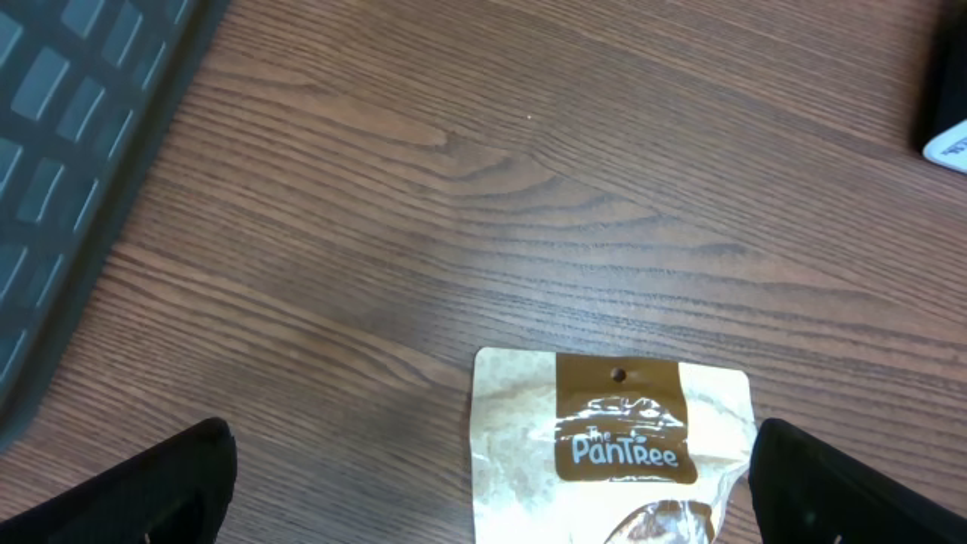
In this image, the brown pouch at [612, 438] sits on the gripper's right.
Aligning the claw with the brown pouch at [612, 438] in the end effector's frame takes 6 cm to the right and 11 cm down.
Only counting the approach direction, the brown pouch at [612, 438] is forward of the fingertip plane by 11 cm.
